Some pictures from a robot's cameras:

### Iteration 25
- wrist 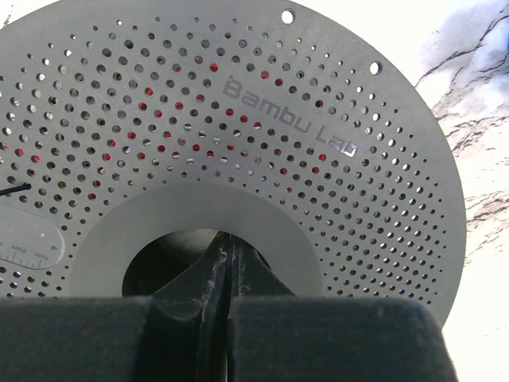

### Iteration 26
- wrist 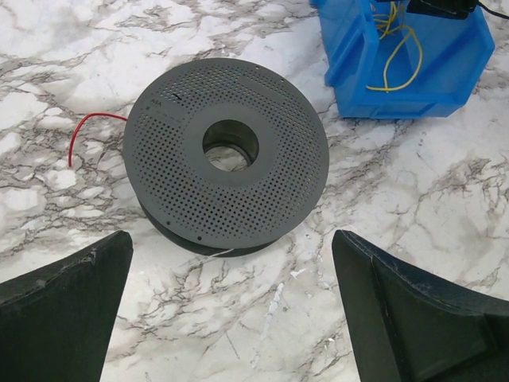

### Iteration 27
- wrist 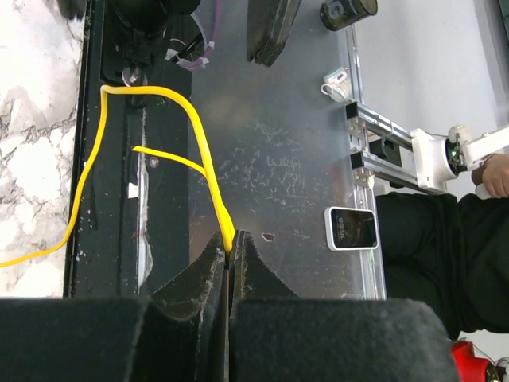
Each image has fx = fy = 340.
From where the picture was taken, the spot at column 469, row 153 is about 0.841 meters away.
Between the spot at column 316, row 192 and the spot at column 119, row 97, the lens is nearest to the spot at column 119, row 97.
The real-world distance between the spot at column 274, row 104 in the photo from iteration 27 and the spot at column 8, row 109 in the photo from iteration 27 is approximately 0.372 meters.
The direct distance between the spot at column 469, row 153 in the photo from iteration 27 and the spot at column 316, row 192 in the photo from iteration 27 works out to 0.487 meters.
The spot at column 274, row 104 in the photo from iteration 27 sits 0.568 meters from the camera.
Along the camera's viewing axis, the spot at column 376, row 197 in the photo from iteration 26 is 0.420 meters out.
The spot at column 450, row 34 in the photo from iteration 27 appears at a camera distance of 2.032 meters.
